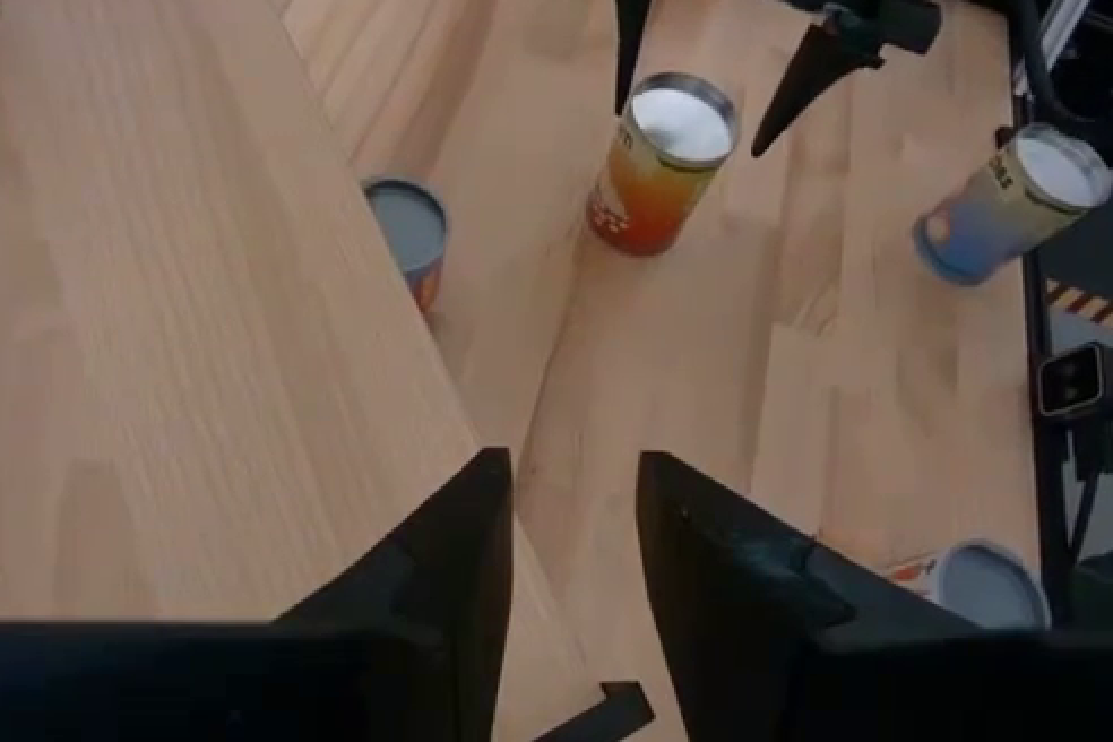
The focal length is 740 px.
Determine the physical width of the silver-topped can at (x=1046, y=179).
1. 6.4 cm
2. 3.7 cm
1.
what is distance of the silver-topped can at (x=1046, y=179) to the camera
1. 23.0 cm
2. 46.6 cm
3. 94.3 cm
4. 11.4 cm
2.
